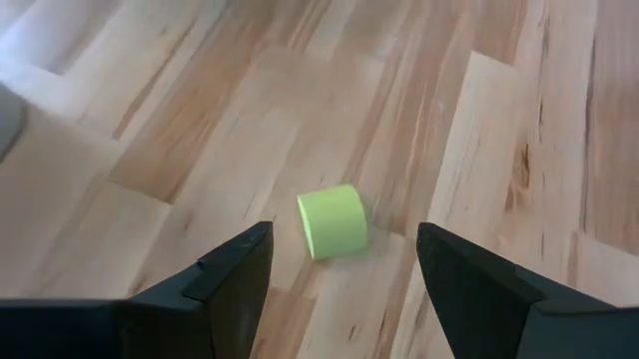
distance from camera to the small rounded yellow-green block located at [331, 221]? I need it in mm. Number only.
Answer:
160
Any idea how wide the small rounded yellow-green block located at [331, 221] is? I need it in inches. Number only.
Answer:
1.2
